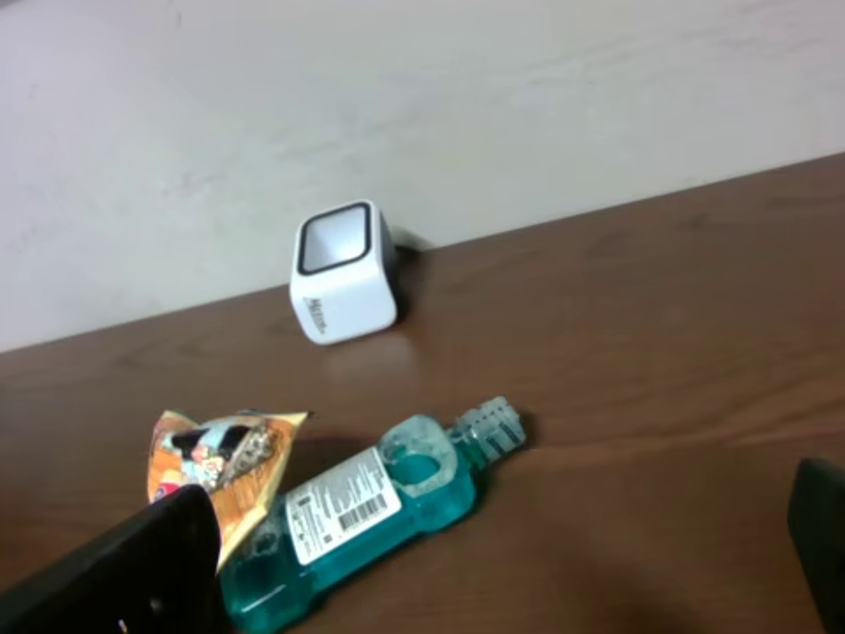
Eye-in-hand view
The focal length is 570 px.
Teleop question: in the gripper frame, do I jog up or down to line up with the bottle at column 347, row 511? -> down
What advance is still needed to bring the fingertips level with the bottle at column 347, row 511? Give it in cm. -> 14.6 cm
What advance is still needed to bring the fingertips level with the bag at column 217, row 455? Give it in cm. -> 17.0 cm
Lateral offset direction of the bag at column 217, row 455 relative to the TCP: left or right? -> left
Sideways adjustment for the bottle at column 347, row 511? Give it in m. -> left by 0.070 m
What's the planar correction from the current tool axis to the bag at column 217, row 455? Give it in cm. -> left by 14.3 cm, down by 12.2 cm
